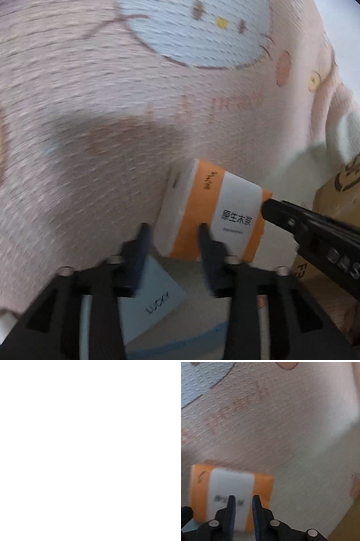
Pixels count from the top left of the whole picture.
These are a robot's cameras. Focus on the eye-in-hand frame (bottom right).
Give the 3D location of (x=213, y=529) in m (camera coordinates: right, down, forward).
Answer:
(-0.035, 0.050, 0.063)

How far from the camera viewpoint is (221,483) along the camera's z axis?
0.138 m

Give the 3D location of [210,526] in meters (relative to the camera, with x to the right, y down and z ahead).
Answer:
(-0.038, 0.050, 0.065)

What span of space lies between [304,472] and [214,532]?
17.8 centimetres

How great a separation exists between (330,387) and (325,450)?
138 mm

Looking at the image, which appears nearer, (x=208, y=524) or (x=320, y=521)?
(x=208, y=524)

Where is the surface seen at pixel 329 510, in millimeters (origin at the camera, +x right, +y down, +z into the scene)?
(116, 104, 199)

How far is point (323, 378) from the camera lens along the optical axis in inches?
8.52

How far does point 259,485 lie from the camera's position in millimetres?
148

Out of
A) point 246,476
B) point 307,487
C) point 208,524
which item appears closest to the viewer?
point 208,524

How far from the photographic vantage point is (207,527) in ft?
0.209

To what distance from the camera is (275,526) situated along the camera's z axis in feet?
0.248

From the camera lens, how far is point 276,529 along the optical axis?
7.2 cm

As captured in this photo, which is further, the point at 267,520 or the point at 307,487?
the point at 307,487

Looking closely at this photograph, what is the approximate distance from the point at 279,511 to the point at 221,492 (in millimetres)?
106

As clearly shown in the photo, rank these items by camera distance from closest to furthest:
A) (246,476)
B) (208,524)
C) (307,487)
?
1. (208,524)
2. (246,476)
3. (307,487)

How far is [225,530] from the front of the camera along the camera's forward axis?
6.9 cm

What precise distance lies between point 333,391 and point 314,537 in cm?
27.2

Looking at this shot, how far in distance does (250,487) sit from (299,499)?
0.340 ft

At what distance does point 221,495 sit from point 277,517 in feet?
0.349

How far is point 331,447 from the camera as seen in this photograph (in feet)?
0.758

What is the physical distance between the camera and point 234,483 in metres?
0.143
